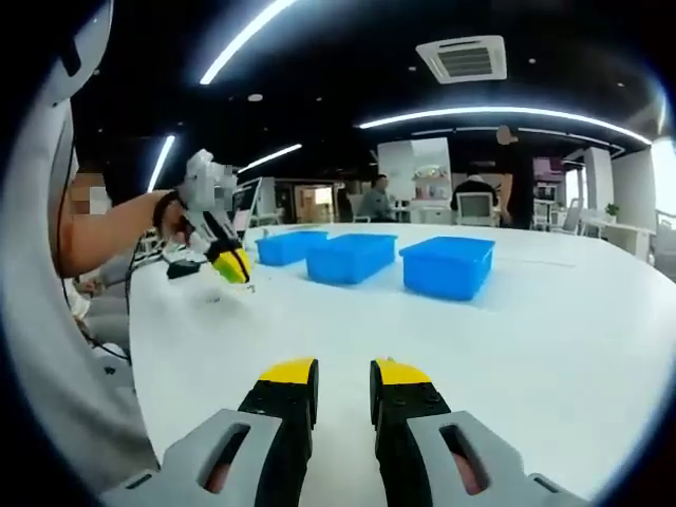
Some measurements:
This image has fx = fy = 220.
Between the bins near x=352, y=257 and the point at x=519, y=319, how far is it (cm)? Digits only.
24.9

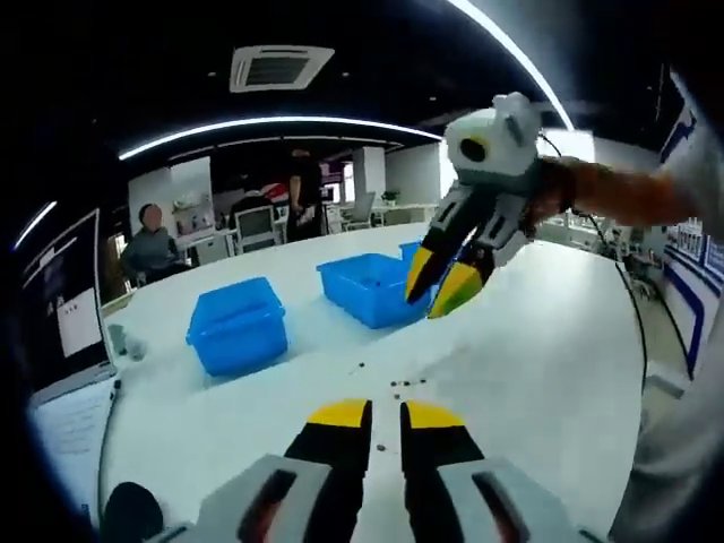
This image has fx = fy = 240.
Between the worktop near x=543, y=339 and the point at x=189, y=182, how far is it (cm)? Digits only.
426.9

